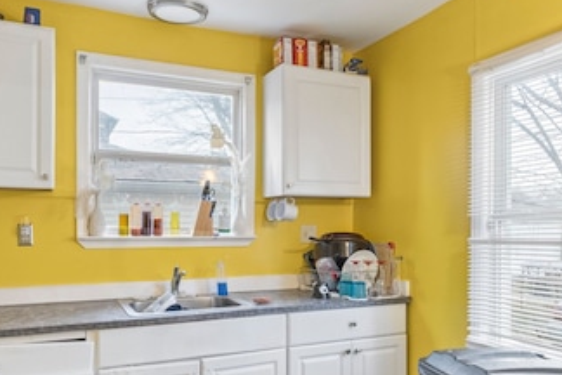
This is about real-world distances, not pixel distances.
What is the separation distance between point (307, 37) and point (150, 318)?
1952 mm

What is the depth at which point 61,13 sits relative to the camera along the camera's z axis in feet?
9.27

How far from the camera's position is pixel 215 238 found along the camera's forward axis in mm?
3047

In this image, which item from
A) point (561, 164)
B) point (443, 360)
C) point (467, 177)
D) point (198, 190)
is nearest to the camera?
point (443, 360)

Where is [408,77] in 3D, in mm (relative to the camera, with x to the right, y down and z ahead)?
(737, -622, 3035)

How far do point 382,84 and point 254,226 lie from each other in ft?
3.90

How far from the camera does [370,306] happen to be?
9.16 feet

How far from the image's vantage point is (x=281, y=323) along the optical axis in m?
2.58

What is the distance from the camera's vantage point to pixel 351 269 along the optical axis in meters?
2.89

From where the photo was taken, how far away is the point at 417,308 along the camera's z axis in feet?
9.32

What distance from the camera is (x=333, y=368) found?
268 cm

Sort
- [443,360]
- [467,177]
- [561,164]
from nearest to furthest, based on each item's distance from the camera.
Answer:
[443,360] < [561,164] < [467,177]

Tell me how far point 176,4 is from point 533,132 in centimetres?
183

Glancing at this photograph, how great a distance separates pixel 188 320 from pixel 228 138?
1.24m

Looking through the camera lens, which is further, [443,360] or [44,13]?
[44,13]

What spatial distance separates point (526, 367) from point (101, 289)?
2.15 meters

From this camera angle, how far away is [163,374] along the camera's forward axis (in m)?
2.30

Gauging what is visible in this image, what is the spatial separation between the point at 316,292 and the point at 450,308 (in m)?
0.74

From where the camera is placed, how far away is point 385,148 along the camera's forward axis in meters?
3.20

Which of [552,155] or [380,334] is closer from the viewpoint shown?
[552,155]

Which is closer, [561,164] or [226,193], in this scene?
[561,164]

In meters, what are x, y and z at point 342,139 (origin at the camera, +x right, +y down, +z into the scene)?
(0.37, -0.28, 3.16)

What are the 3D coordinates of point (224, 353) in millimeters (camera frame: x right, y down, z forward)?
(-271, 803, 2434)
